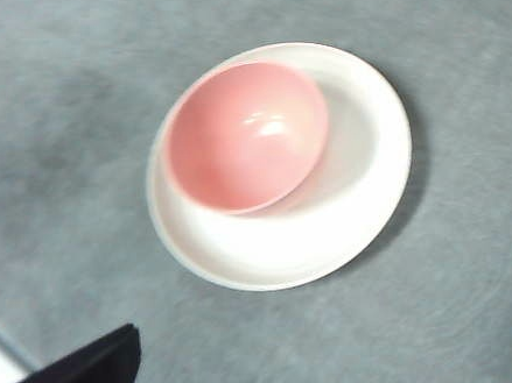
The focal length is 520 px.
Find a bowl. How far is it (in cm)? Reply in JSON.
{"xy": [246, 128], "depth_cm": 40.8}
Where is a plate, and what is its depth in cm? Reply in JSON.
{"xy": [285, 245], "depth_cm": 37.8}
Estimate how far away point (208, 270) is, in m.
0.370
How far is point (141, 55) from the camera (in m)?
0.479
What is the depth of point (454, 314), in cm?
34.0
